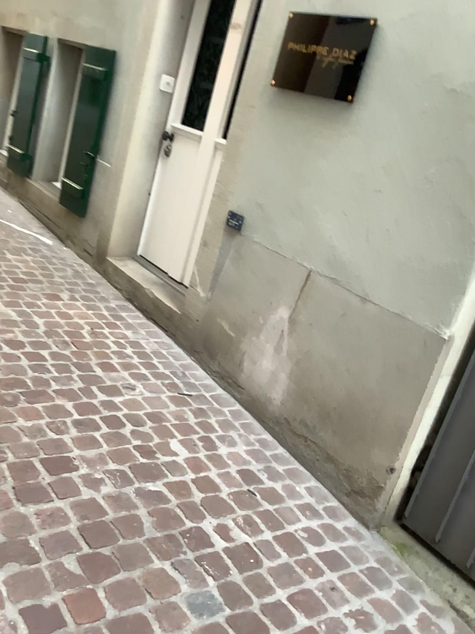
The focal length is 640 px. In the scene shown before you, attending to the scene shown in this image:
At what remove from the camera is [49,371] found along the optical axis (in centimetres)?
267

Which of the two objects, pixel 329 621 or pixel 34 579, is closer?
pixel 34 579

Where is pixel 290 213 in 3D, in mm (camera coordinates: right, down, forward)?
(226, -437, 2712)

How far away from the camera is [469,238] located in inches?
81.2

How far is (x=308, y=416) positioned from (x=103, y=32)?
2.94 meters

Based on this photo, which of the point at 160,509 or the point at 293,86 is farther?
the point at 293,86

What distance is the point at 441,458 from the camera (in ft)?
7.32

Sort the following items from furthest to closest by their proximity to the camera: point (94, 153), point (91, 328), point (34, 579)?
point (94, 153) → point (91, 328) → point (34, 579)

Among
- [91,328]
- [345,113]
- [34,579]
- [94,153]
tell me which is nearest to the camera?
[34,579]

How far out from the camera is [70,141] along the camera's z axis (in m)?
4.16

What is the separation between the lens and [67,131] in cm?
417

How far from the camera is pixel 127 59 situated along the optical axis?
3874 mm

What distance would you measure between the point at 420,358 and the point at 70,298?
205 cm

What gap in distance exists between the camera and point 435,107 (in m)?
2.16

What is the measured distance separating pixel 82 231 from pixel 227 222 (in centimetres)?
155

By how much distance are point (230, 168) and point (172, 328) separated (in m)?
0.90

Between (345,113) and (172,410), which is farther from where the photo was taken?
(172,410)

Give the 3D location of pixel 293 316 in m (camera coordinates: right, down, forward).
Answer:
(0.24, 0.00, 2.68)

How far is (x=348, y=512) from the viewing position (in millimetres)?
2354

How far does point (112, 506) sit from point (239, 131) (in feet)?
5.75

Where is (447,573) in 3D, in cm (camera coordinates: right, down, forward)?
(71, 87, 215)

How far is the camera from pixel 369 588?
198 centimetres

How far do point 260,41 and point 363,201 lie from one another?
1009 mm
